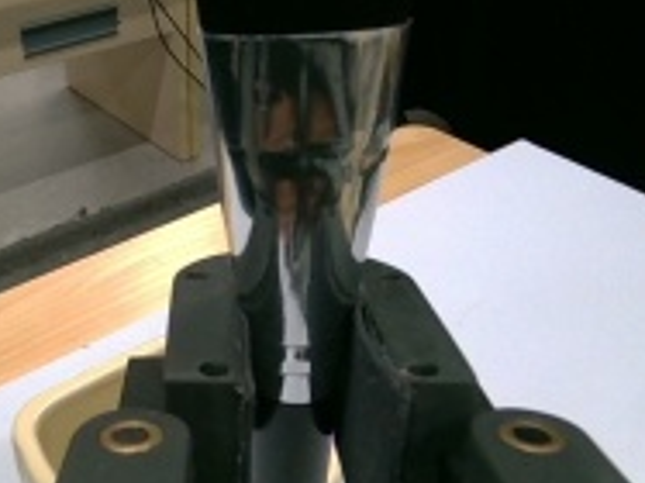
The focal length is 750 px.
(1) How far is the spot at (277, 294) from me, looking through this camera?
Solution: 8.4 centimeters
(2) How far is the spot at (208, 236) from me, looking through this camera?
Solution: 52.1 centimeters
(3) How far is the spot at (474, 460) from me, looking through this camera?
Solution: 7.0 centimeters
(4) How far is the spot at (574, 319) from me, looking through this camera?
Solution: 45.2 centimeters
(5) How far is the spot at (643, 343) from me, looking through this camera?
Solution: 44.0 centimeters
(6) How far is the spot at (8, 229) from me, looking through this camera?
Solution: 151.0 centimeters
